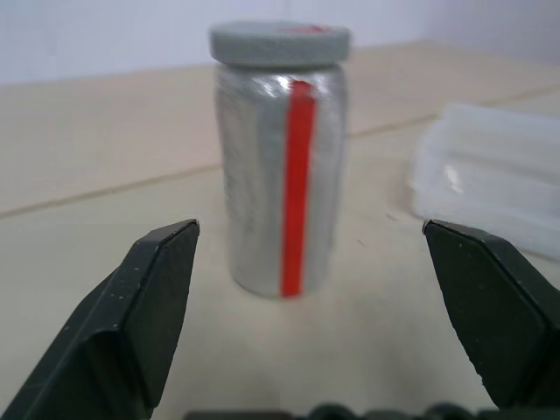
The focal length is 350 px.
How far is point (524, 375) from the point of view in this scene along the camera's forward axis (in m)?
0.064

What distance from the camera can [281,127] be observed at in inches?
4.66

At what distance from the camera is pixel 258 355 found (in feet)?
0.449

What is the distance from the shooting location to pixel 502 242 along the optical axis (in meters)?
0.077

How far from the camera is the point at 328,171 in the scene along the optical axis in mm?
136

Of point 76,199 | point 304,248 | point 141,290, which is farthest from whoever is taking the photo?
point 76,199

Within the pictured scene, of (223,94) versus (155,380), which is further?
(223,94)

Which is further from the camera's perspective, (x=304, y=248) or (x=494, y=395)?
(x=304, y=248)

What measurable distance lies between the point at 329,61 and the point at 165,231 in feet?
0.250

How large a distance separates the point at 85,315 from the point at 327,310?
0.115 meters

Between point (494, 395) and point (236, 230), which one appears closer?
point (494, 395)

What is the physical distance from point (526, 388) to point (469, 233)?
0.110 feet

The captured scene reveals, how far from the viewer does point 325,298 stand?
16.4 cm

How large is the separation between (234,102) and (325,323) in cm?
10.0

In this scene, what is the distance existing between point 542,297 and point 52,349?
88 millimetres

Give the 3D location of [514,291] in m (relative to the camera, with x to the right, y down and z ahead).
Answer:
(0.045, 0.016, 0.066)

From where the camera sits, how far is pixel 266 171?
128 millimetres

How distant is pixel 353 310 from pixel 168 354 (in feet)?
0.327

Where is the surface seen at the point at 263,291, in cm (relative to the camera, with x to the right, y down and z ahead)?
(-0.8, 3.7, 16.0)

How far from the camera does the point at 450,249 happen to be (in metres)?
0.089

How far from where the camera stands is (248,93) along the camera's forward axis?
11.6cm

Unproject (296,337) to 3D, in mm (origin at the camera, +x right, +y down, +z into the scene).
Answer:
(7, 53, 146)

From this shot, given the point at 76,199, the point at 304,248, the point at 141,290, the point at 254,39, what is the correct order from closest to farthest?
the point at 141,290, the point at 254,39, the point at 304,248, the point at 76,199
